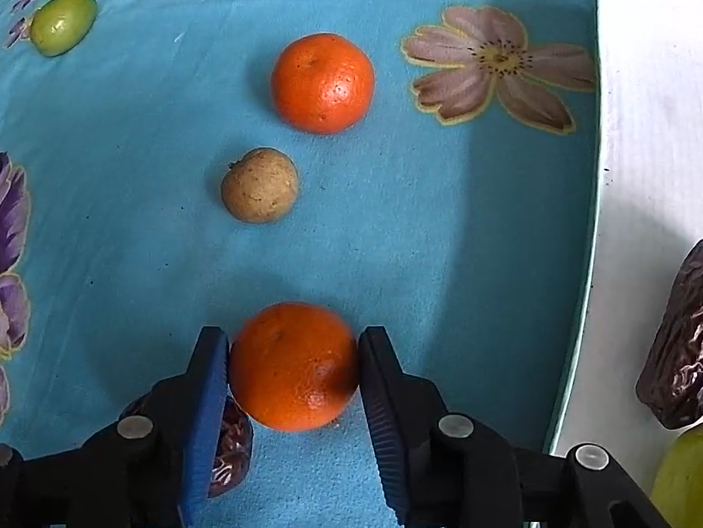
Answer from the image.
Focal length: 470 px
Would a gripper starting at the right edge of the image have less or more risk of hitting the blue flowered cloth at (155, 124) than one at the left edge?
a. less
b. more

a.

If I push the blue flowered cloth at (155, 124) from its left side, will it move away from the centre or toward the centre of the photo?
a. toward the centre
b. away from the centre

a.

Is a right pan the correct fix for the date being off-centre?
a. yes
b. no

b.

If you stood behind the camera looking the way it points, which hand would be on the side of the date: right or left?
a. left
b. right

a.

